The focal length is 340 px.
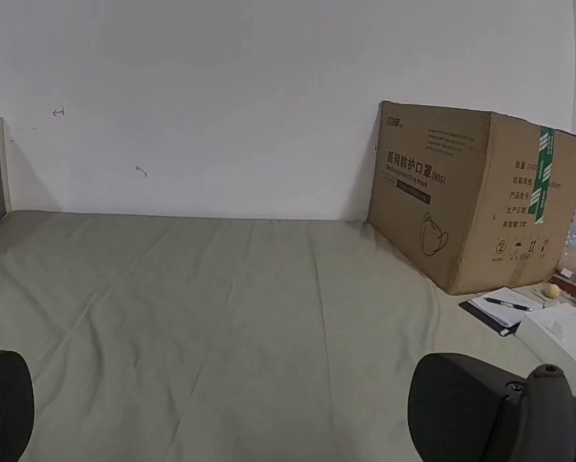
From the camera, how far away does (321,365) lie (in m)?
0.595

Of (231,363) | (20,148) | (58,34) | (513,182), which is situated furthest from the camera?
(20,148)

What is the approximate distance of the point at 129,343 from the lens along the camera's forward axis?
562mm

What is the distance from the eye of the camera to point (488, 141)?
744 millimetres

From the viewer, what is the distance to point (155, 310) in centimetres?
67.1

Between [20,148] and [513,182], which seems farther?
[20,148]

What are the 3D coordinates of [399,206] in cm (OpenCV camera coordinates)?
(40.2, -8.0, 118.3)

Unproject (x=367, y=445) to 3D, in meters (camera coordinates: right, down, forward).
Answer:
(0.129, 0.316, 0.438)

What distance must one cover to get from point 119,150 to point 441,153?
1.093 meters

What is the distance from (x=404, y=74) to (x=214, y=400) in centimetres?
130.5

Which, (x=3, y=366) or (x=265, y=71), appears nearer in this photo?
(x=3, y=366)

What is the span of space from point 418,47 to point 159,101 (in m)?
1.058

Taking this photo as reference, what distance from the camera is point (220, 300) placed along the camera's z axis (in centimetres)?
75.1

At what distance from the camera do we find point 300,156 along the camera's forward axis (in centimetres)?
127.3

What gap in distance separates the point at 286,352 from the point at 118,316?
0.344 metres

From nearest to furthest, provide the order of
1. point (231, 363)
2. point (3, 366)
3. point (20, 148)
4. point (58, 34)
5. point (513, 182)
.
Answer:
point (3, 366)
point (231, 363)
point (513, 182)
point (58, 34)
point (20, 148)

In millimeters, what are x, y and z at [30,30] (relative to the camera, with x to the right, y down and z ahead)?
(-930, -736, 838)

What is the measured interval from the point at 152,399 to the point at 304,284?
0.498m

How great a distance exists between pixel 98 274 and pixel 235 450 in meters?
0.571

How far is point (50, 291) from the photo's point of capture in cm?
64.0

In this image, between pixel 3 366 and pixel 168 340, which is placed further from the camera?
pixel 168 340

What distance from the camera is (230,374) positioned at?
54.6cm

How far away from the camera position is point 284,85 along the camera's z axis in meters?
1.160
